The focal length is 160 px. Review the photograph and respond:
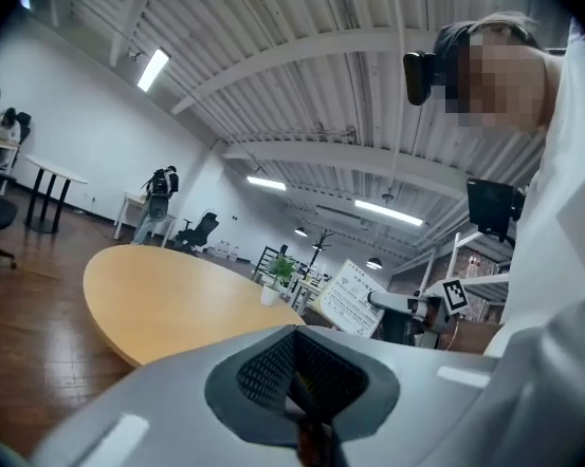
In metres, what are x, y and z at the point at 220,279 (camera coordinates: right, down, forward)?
(-0.438, 0.276, 0.895)

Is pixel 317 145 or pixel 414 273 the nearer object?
pixel 317 145

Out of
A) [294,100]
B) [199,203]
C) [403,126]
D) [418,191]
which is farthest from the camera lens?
[199,203]

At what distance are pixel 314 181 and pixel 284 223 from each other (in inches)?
77.79

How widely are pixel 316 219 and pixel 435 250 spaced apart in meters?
3.493

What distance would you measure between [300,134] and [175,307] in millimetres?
3031

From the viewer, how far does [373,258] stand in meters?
4.716

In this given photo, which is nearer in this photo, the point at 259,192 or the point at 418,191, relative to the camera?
the point at 418,191

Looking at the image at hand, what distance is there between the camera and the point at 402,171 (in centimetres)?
188.5

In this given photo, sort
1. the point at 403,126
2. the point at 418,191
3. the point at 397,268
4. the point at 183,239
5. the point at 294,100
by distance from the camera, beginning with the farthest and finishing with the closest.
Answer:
the point at 397,268, the point at 183,239, the point at 418,191, the point at 294,100, the point at 403,126

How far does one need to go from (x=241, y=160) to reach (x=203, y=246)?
2.899 m

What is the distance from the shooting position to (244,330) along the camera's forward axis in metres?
0.483

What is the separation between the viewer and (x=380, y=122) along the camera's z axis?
172.7 cm

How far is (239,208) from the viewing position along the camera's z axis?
5215 millimetres

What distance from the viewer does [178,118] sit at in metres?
2.779

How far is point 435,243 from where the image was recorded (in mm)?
3057

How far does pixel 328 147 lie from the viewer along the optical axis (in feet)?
8.184

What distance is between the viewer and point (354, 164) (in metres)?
2.240

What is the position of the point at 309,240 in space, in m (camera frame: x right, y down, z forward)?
(0.549, 0.220, 5.140)

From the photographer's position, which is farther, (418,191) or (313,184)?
(313,184)

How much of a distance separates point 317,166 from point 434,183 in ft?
7.518

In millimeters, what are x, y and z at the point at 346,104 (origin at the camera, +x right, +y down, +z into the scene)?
(690, -1690, 1725)

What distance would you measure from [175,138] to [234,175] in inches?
79.41
